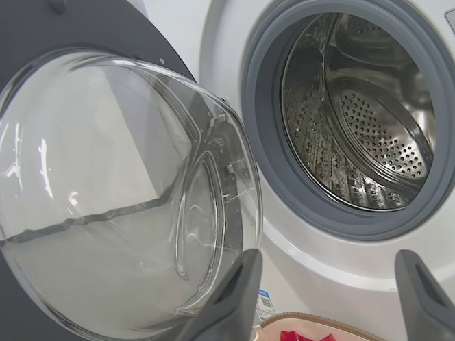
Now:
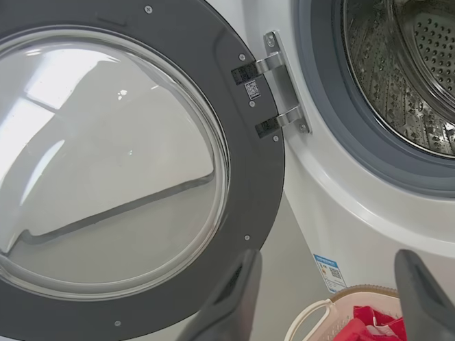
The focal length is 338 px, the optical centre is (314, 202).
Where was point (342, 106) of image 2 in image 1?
[279, 161]
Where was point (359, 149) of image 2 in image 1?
[290, 197]
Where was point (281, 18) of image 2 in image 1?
[233, 89]
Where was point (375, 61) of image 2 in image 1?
[308, 124]
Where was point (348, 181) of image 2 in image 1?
[280, 222]
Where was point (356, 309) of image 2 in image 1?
[283, 334]
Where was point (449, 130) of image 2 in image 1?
[368, 184]
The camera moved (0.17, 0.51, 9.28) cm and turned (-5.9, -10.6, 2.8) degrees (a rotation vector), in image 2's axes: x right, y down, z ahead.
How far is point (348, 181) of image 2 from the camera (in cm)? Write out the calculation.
In image 1: (280, 222)
Lens distortion: small
Corrected for the turn = (280, 222) rotated by (5.9, 10.6, -2.8) degrees = (343, 187)
Disparity in y = 187 - 181 = 6 px, too small to triangulate
Depth ≈ 47.6 cm
